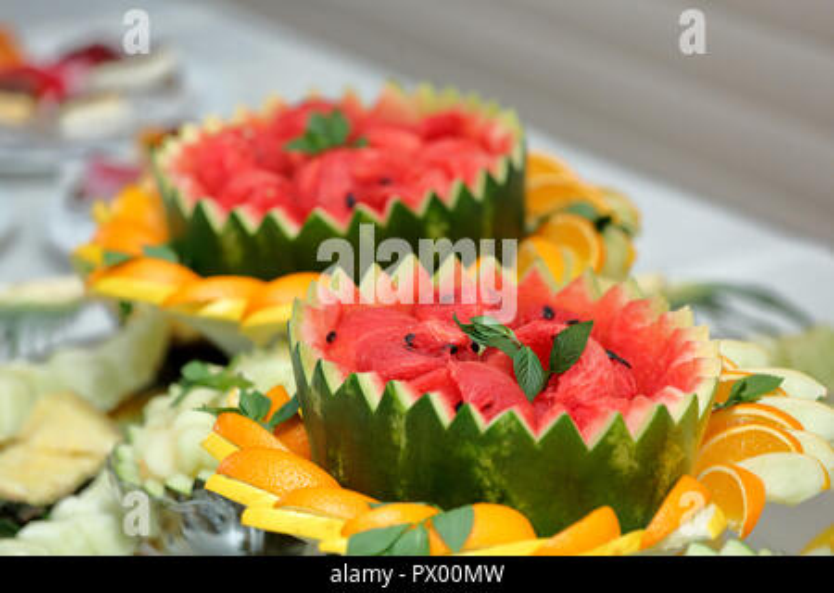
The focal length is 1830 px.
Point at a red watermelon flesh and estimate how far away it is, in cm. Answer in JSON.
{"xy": [488, 377], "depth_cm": 99.8}
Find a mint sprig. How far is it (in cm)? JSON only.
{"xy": [525, 354], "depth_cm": 99.6}
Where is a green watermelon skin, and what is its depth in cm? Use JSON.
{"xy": [492, 451], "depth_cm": 98.0}
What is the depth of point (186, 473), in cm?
114.8
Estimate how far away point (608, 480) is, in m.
0.987
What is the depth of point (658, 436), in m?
0.980
